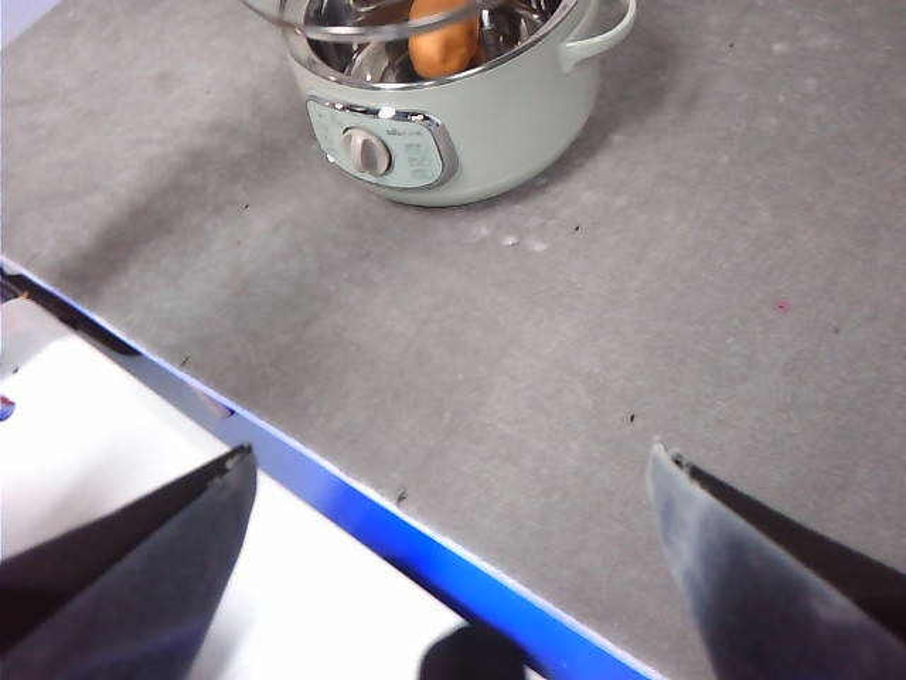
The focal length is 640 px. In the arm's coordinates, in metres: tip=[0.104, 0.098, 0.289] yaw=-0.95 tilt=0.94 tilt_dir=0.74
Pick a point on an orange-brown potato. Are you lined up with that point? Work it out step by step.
Orange-brown potato: at (442, 53)
Spot straight below the gripper: (536, 637)
Gap right in the picture ≈ -0.045 m
Gap up in the picture ≈ 0.402 m
Picture right, in the arm's axes = (cos(yaw), sin(yaw)) = (cos(-0.95), sin(-0.95)) = (0.582, -0.813)
Picture up, in the arm's axes = (-sin(yaw), cos(yaw)) = (0.813, 0.582)
Move = gap right × picture right + gap up × picture up = -0.045 × (0.582, -0.813) + 0.402 × (0.813, 0.582) = (0.301, 0.271) m
New position = tip + move = (0.104, 0.098) + (0.301, 0.271) = (0.405, 0.369) m
Distance to move = √(0.301² + 0.271²) = 0.405 m
Lined up (within 0.02 m)? 0.405 ≥ 0.02, so no
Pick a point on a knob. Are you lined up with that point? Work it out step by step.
Knob: at (370, 155)
Spot straight below the gripper: (536, 637)
Gap right in the picture ≈ -0.098 m
Gap up in the picture ≈ 0.310 m
Picture right, in the arm's axes = (cos(yaw), sin(yaw)) = (cos(-0.95), sin(-0.95)) = (0.582, -0.813)
Picture up, in the arm's axes = (-sin(yaw), cos(yaw)) = (0.813, 0.582)
Move = gap right × picture right + gap up × picture up = -0.098 × (0.582, -0.813) + 0.310 × (0.813, 0.582) = (0.195, 0.260) m
New position = tip + move = (0.104, 0.098) + (0.195, 0.260) = (0.299, 0.358) m
Distance to move = √(0.195² + 0.260²) = 0.325 m
Lined up (within 0.02 m)? 0.325 ≥ 0.02, so no
